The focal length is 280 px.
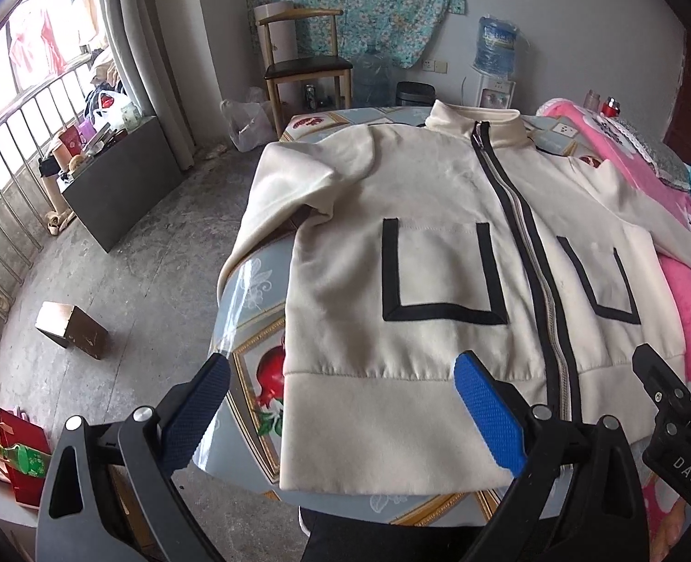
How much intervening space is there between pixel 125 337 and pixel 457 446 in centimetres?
104.8

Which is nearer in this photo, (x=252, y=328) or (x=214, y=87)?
(x=252, y=328)

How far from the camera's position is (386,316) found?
0.234 metres

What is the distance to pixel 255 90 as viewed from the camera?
4.591 ft

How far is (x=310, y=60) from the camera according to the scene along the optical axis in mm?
1138

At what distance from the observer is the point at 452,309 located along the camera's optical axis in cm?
23.0

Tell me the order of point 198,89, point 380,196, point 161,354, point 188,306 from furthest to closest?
point 198,89 > point 188,306 > point 161,354 > point 380,196

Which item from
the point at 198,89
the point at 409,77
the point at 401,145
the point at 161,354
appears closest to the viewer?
the point at 401,145

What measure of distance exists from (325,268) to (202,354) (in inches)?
26.37

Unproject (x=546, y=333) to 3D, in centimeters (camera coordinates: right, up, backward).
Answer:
(18.4, -4.8, -20.9)

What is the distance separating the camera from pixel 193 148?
139.3 cm

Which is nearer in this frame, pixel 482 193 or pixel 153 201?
pixel 482 193

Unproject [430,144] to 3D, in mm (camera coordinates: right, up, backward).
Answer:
(138, 219, -402)

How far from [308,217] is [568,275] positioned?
0.302 m

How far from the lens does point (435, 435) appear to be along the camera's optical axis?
0.171 metres

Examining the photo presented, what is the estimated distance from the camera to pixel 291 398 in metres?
0.188

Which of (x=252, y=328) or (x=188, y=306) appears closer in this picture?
(x=252, y=328)

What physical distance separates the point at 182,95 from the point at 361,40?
117.6 centimetres

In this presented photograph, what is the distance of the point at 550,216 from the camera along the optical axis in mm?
304

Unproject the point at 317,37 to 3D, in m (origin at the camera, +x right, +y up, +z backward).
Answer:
(-0.180, 1.575, -1.322)

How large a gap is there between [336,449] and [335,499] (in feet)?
0.146

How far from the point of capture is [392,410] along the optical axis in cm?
18.4

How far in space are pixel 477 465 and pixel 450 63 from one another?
2119 mm
